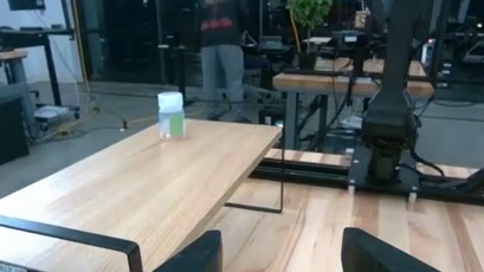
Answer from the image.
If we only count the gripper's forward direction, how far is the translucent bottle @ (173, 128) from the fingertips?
41.4 cm
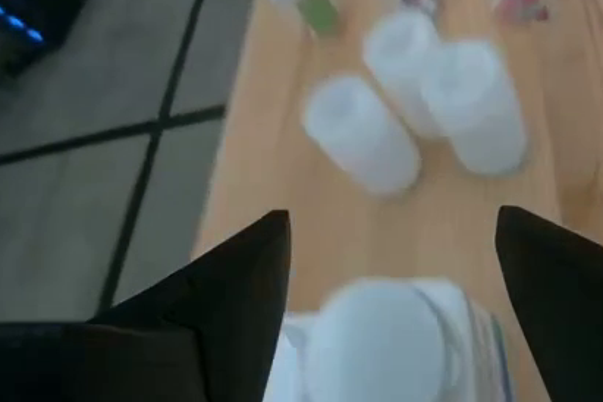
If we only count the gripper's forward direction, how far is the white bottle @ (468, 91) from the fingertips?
7.3 cm
